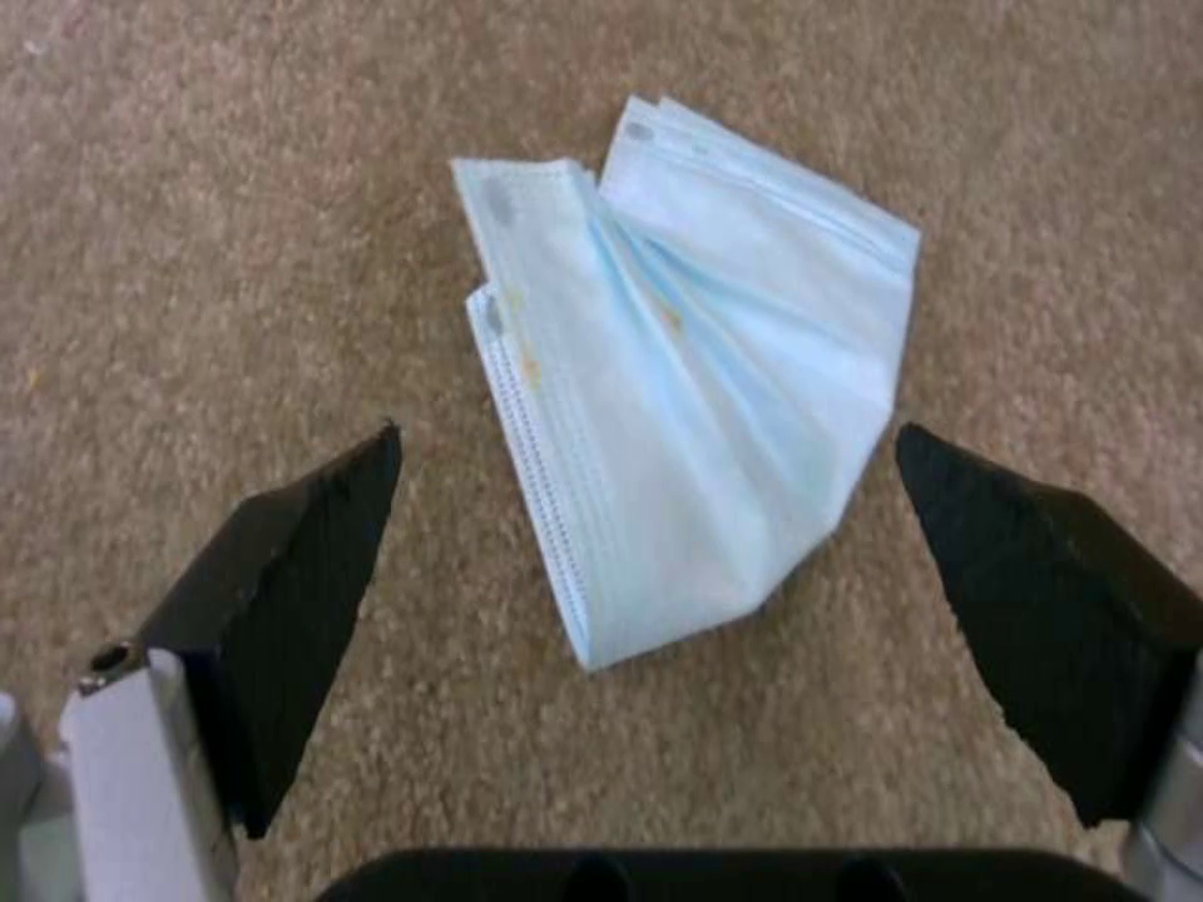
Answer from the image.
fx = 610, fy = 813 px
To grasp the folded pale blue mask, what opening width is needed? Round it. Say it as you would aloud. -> eleven centimetres
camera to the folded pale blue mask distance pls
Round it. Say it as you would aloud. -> fourteen centimetres
